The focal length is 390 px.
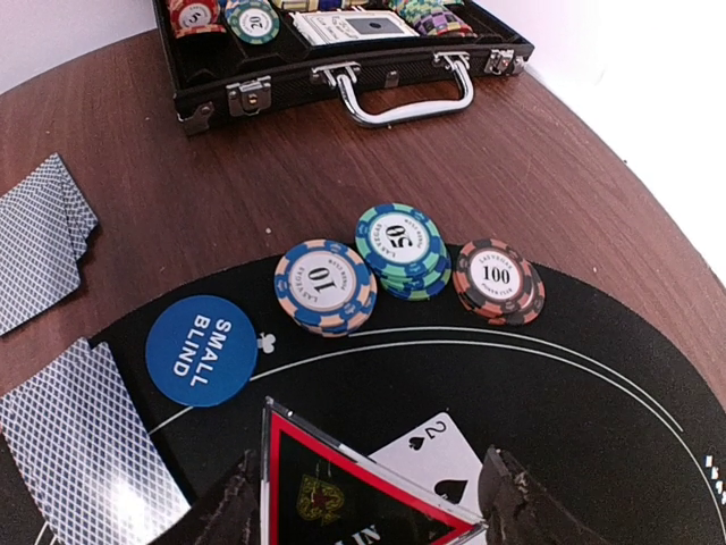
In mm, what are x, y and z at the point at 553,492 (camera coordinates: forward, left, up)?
(138, -82, -99)

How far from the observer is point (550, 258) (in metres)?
0.20

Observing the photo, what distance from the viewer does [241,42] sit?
0.25m

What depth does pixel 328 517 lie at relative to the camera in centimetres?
8.3

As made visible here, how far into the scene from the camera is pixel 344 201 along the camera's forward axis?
201 millimetres

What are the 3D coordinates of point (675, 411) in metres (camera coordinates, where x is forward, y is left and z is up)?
(0.165, -0.179, -0.083)

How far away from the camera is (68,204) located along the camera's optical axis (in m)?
0.17

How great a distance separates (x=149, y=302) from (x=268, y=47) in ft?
0.69

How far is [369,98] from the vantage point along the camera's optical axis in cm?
25.1

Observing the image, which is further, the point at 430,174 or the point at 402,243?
the point at 430,174

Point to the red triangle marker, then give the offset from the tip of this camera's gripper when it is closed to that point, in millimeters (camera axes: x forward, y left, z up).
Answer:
(340, 488), offset (-7, 9, 0)

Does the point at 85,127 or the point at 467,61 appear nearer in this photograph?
the point at 85,127

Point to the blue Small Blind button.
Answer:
[202, 349]

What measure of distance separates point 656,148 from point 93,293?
409 millimetres

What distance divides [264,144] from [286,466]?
182 mm

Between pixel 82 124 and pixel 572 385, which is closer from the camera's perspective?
pixel 572 385

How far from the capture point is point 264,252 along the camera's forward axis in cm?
17.9

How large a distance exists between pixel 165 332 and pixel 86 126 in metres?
0.18

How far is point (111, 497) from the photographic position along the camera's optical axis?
0.360ft
